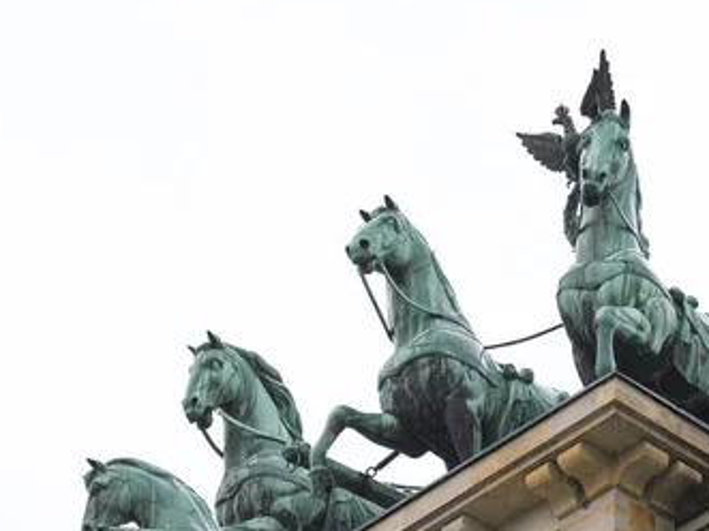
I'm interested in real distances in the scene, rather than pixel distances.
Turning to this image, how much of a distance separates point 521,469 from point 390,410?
277cm

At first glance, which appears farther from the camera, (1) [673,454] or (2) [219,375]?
(2) [219,375]

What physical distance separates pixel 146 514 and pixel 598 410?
6721 millimetres

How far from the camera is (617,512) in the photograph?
2610 cm

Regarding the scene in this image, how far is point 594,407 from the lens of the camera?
26138mm

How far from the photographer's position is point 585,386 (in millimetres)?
27061

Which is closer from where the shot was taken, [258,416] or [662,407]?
[662,407]

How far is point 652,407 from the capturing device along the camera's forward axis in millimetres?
26348

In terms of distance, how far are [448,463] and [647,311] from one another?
206 cm

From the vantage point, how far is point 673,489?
26.4 meters

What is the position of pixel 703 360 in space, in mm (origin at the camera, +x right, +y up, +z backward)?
(2492, -680, -28387)

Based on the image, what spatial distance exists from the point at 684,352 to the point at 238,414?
436cm

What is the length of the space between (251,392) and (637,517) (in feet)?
19.0

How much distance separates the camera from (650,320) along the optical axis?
28038mm

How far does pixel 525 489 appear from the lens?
26627 millimetres

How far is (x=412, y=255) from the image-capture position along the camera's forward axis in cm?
3001

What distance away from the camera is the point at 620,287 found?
92.7 feet

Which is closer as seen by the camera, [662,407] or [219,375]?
[662,407]

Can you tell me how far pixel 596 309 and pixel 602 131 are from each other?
1539mm

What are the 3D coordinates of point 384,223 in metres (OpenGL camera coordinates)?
(0.23, 0.32, -30.16)

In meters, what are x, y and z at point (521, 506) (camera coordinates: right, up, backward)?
(1.12, -1.62, -26.80)
